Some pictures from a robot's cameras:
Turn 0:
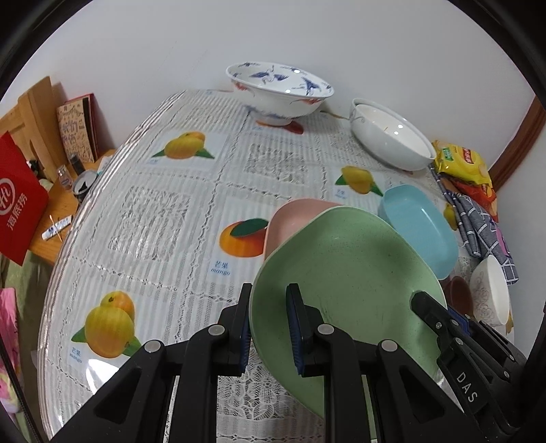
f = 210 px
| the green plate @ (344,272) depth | 5.9 in |
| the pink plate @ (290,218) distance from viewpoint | 8.0 in |
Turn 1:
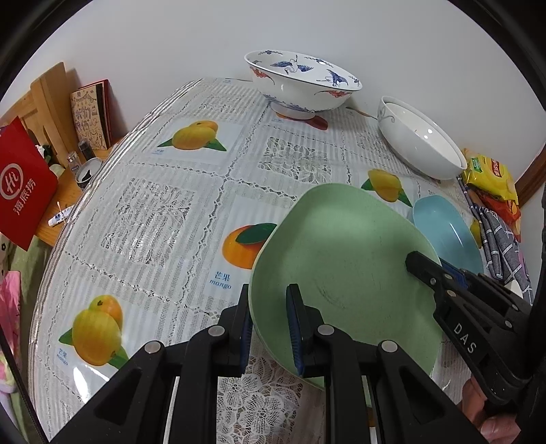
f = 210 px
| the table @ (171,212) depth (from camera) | 6.9 in |
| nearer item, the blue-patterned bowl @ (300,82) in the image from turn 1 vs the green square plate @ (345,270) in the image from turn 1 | the green square plate |
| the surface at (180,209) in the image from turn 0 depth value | 8.0 in |
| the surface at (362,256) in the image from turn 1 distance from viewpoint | 6.4 in |
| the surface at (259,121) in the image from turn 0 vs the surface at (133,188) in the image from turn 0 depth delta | 4.4 in |
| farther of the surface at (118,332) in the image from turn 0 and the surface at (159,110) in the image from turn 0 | the surface at (159,110) in the image from turn 0 |
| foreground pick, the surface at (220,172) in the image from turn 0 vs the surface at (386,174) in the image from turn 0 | the surface at (220,172) in the image from turn 0 |
